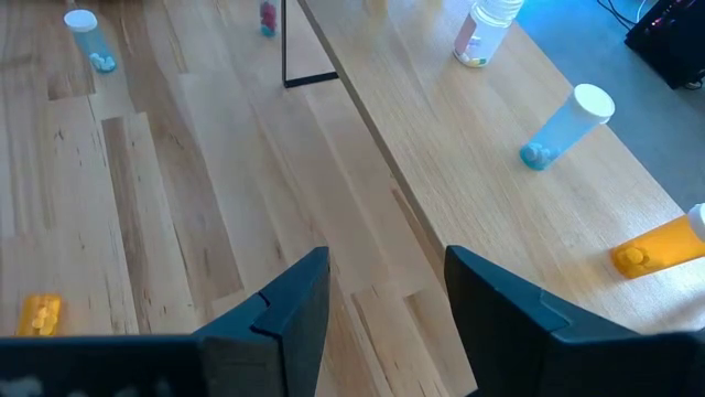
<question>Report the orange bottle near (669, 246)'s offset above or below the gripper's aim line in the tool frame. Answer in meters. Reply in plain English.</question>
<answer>For the arm to point straight at the orange bottle near (669, 246), its up/down shift in the tool frame is 0.041 m down.</answer>
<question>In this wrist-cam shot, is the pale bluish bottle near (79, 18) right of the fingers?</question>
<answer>no</answer>
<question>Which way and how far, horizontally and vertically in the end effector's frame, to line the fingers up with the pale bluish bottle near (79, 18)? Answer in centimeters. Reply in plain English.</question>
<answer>The in-plane displacement from the gripper axis to the pale bluish bottle near (79, 18) amounts to 29.6 cm to the left and 10.1 cm up.</answer>
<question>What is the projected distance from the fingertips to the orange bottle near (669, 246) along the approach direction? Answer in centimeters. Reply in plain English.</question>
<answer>Along where the gripper points, the separation between its tips and the orange bottle near (669, 246) is 8.6 cm.</answer>
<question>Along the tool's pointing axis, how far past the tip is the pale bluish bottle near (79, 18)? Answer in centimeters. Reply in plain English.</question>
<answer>The gripper's remaining advance to be level with the pale bluish bottle near (79, 18) is 30.3 cm.</answer>
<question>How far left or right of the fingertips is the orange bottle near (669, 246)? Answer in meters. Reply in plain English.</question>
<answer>Relative to the jaws, the side-to-side position of the orange bottle near (669, 246) is 0.167 m to the right.</answer>
